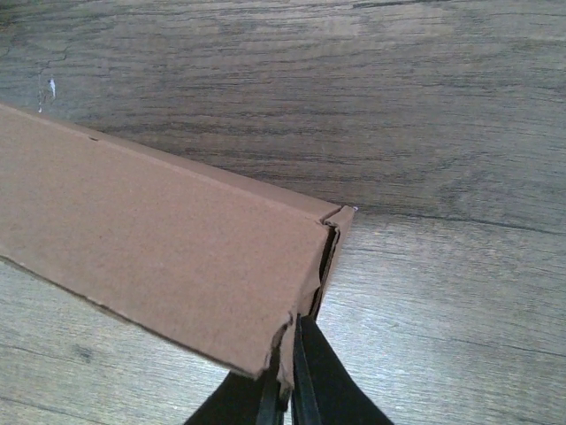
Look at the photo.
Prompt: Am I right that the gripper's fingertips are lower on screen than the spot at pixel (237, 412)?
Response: No.

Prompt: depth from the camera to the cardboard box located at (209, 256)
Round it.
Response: 10 cm.

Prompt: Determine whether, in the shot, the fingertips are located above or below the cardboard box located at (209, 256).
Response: Below.

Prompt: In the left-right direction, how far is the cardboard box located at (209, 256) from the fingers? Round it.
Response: 2 cm left.

